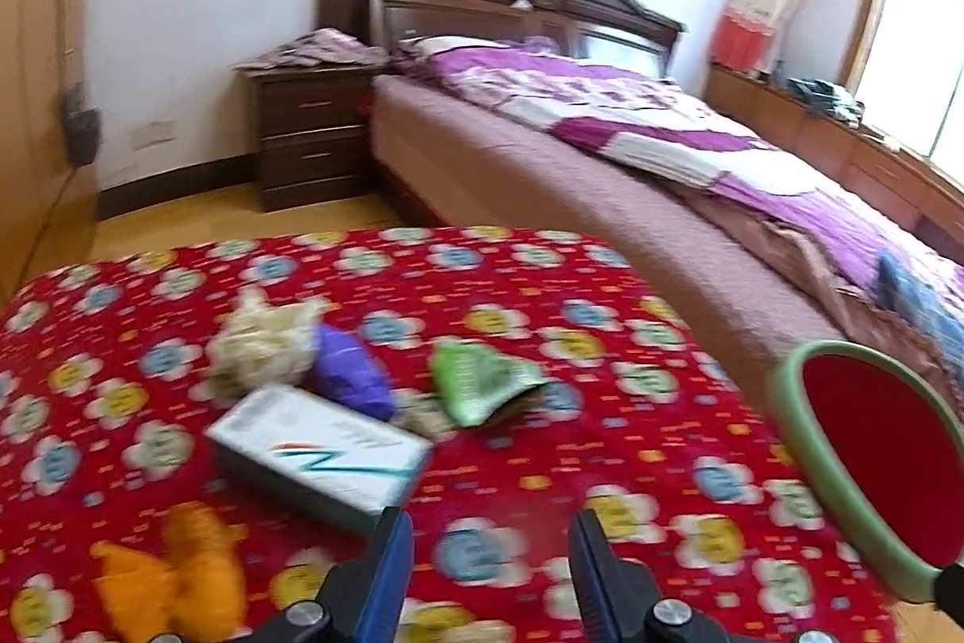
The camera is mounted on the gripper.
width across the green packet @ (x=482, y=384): 60 millimeters
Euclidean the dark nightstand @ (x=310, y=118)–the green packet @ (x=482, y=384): 1553 millimeters
